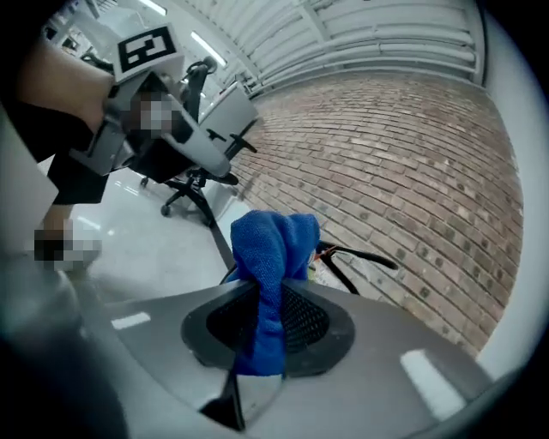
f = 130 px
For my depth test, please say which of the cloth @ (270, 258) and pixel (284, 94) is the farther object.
Pixel (284, 94)
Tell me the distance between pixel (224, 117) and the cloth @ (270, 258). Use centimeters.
188.3cm
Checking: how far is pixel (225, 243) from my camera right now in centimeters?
81.2cm
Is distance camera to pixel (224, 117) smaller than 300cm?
Yes
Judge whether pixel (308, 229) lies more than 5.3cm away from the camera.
Yes
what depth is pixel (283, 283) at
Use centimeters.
9.6cm
